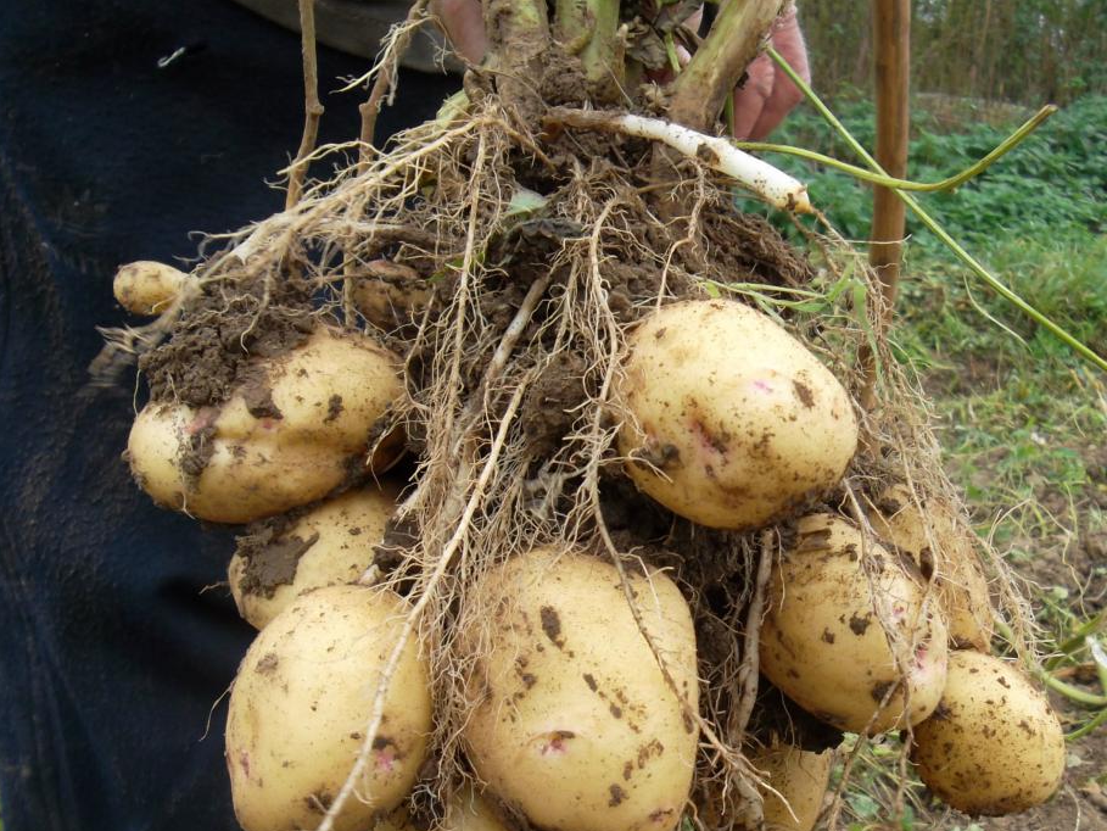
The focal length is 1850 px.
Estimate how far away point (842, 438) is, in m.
0.567
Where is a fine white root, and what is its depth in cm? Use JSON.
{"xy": [391, 668], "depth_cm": 56.4}
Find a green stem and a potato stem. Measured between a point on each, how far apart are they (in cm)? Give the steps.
Green stem: pixel (909, 183), depth ≈ 61.8 cm
Potato stem: pixel (700, 151), depth ≈ 61.7 cm
Difference in the image plane ≈ 7.0 cm
Depth difference = 61.8 - 61.7 = 0.1 cm
Total distance = √(difference in the image plane² + depth difference²) = √(7.0² + 0.1²) = 7.0 cm
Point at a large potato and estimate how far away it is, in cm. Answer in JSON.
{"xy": [585, 702], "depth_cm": 56.5}
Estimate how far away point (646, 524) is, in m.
0.621
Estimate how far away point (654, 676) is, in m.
0.571
